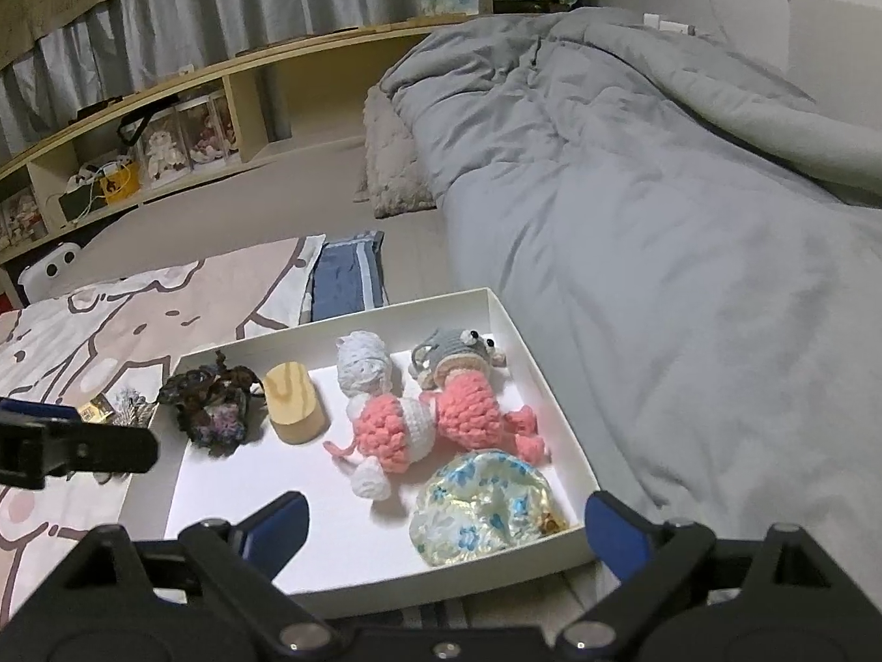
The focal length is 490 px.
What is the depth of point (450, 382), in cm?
35.9
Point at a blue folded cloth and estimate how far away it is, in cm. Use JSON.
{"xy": [347, 281], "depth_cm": 58.2}
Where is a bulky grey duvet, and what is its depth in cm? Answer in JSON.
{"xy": [702, 219], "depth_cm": 30.8}
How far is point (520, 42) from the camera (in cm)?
71.9
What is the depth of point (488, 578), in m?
0.256
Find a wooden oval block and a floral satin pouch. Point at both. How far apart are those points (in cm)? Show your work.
Wooden oval block: pixel (293, 404), depth ≈ 39.0 cm
Floral satin pouch: pixel (484, 509), depth ≈ 28.6 cm
Offset across the image ≈ 16.1 cm
Depth offset = 39.0 - 28.6 = 10.4 cm
Straight-line distance = √(offset across the image² + depth offset²) = √(16.1² + 10.4²) = 19.2 cm
